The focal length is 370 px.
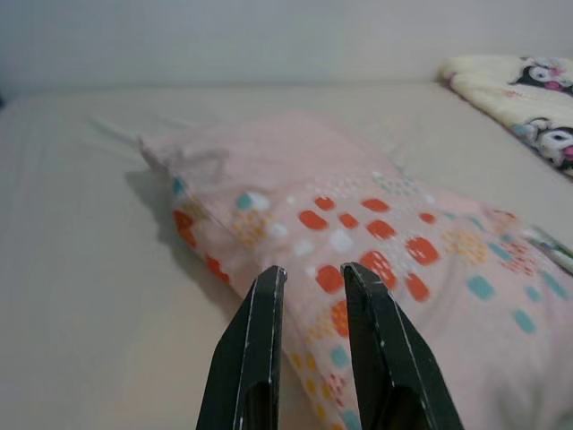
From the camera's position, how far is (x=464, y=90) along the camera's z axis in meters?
1.082

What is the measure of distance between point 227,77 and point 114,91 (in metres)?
0.290

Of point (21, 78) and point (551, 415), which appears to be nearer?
point (551, 415)

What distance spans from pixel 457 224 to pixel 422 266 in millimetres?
95

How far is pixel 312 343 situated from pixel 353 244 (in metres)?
0.113

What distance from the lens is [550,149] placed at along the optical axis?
866 mm

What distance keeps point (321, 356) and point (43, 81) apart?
959 mm

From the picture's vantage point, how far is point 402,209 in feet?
1.469

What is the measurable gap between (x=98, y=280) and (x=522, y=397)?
516mm

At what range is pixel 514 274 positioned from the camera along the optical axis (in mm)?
398

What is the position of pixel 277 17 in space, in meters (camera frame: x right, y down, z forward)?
(-0.027, -0.497, 0.925)

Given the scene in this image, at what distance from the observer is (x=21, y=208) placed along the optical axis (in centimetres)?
61.8

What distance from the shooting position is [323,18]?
954mm

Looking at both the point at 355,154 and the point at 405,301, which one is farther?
the point at 355,154

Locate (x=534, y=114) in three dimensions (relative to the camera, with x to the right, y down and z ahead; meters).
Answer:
(0.633, -0.258, 0.940)

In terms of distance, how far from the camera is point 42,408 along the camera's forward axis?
398mm

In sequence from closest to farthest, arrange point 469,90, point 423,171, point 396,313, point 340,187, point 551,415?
point 396,313 → point 551,415 → point 340,187 → point 423,171 → point 469,90

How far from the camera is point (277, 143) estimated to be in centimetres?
54.9

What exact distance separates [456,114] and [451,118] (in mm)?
36

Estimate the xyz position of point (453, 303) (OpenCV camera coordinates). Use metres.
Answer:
(0.162, 0.087, 0.361)

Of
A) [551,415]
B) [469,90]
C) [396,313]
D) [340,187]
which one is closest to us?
[396,313]

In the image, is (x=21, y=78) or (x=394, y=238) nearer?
(x=394, y=238)

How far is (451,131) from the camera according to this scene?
93.1 cm
